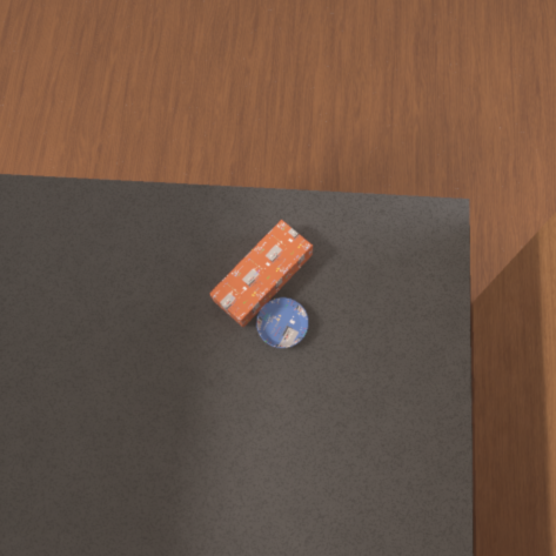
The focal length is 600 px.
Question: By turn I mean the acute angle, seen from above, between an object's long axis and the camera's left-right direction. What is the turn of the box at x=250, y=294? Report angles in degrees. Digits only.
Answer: 48

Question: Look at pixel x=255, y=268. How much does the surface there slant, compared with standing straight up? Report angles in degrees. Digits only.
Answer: 90

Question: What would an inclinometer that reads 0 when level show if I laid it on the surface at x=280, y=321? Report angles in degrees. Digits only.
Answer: 0

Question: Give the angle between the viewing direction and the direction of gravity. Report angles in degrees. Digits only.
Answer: 19

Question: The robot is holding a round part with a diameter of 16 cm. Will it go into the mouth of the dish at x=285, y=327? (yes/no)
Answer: no

